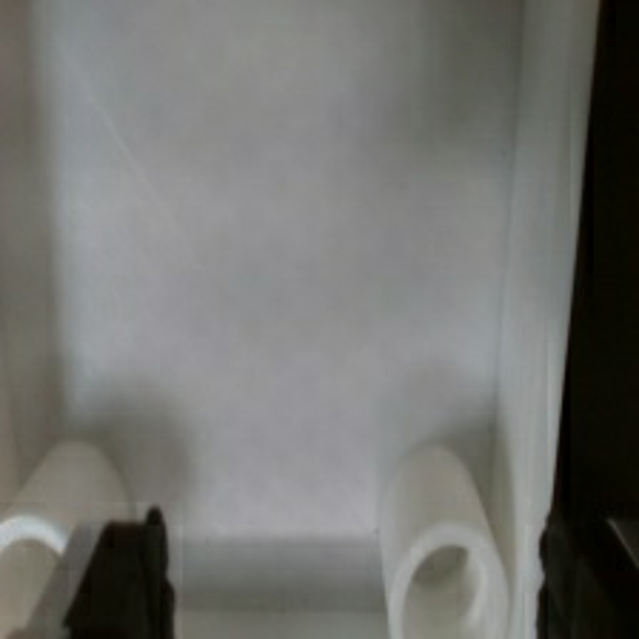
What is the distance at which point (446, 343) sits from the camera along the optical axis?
14.0 cm

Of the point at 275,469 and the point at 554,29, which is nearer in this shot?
the point at 554,29

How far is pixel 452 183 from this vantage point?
132 millimetres

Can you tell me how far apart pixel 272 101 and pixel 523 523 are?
102mm

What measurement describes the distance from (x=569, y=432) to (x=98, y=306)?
0.15 m

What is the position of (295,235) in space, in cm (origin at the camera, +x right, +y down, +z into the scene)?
(-0.9, -1.3, 13.4)

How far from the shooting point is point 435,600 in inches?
5.98

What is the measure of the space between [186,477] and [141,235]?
4.6 cm

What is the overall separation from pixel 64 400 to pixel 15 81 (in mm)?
55

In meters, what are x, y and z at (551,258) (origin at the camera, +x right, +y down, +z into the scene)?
(0.066, -0.009, 0.131)

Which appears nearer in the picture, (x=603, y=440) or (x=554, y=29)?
(x=554, y=29)

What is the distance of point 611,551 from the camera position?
7.1 cm

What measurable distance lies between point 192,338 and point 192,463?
0.02 meters

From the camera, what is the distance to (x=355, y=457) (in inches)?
5.78

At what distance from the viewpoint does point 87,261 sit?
5.32 inches

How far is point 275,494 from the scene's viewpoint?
0.15 metres

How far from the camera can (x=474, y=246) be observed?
0.442ft

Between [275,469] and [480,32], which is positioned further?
[275,469]

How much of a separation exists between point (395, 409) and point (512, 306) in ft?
0.13

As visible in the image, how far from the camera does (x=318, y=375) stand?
0.14 m

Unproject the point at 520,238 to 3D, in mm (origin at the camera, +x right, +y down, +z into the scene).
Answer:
(58, -13, 132)
